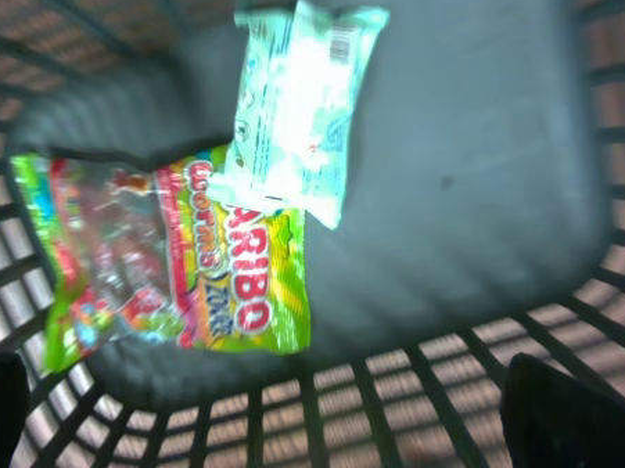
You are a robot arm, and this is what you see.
- Should the gripper move to the right or to the left in order to line up with the barcode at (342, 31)?
- Right
- Which way in the frame, right or left, does the pale green packet need to be nudged to align with the gripper?
- Left
- As seen in this image, should the gripper go up or down to move toward the barcode?
- Up
- Moving forward 10 centimeters, would the gripper's fingertips go farther than the barcode? Write 1 for yes and 0 for no.
- 0
- Moving the gripper 34 centimeters ahead, are its fingertips carried past the pale green packet? Write 1 for yes and 0 for no.
- 1
